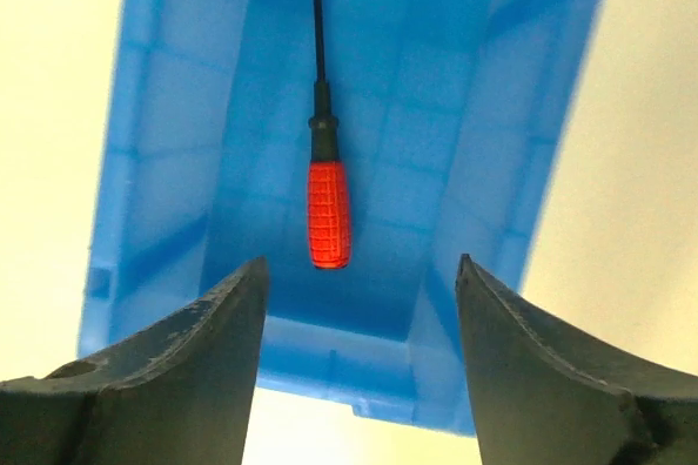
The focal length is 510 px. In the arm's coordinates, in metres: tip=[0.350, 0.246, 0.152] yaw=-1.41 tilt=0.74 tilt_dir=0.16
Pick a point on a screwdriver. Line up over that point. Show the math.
Screwdriver: at (330, 230)
Where the gripper would land: (363, 206)
Error right in the picture: about -0.017 m
Error up in the picture: about -0.010 m
Picture right, in the arm's axes = (cos(yaw), sin(yaw)) = (cos(-1.41), sin(-1.41)) = (0.160, -0.987)
Picture up, in the arm's axes = (-sin(yaw), cos(yaw)) = (0.987, 0.160)
Move = error right * picture right + error up * picture up = -0.017 * (0.160, -0.987) + (-0.010) * (0.987, 0.160) = (-0.013, 0.015) m
New position = tip + move = (0.350, 0.246) + (-0.013, 0.015) = (0.337, 0.261) m
Distance to move = sqrt((-0.013)^2 + 0.015^2) = 0.01985 m
Lined up before the move (within 0.02 m)? 0.01985 < 0.02, so yes
